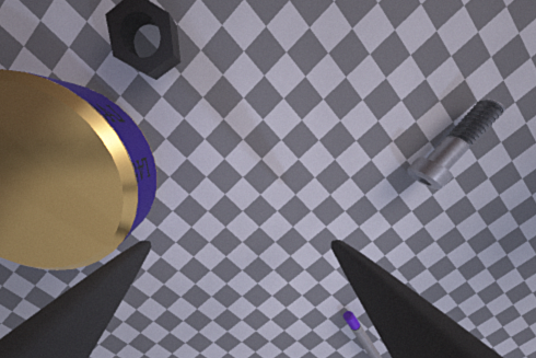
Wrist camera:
Is the nut left or right of the gripper, and by how much?
49 mm to the left.
Is the can left or right of the gripper, and by how much?
78 mm to the left.
Is the bolt left or right of the gripper, and by how much?
106 mm to the right.
Is the pen left or right of the gripper, and by how much?
97 mm to the right.
Is the spot at pixel (305,137) left or right of the gripper, and by how much?
35 mm to the right.
Is the spot at pixel (271,308) left or right of the gripper, and by how much?
20 mm to the right.
Please estimate how far the pen lies ahead of the gripper tips along its pointing axis.
22 mm.
How far does the TCP still need to travel forward to reach the level of the nut?
17 mm.
